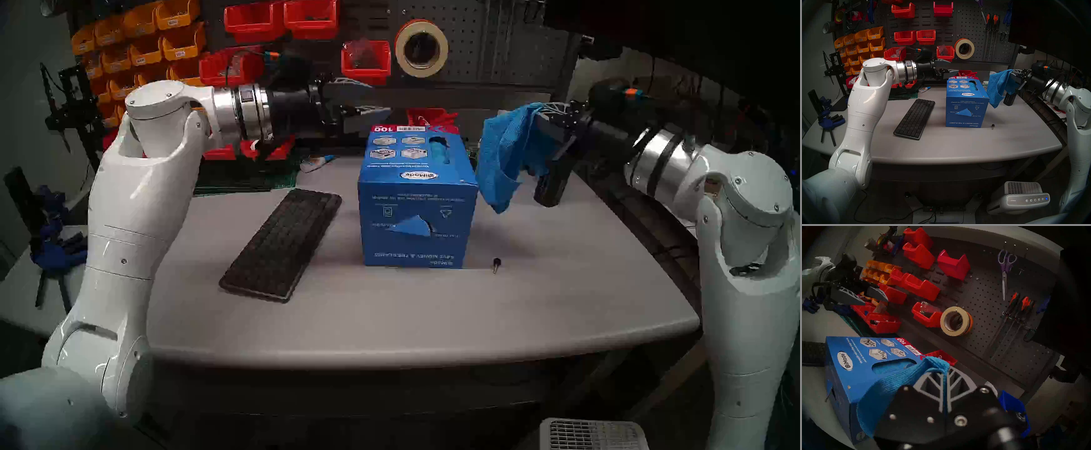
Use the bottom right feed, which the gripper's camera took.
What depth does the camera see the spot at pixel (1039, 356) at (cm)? 39.9 cm
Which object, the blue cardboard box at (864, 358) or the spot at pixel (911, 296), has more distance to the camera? The spot at pixel (911, 296)
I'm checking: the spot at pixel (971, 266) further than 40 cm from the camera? Yes
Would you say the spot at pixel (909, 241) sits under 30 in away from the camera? Yes
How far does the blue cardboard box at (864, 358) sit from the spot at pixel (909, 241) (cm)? 64.6 cm
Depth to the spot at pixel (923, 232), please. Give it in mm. 485 mm
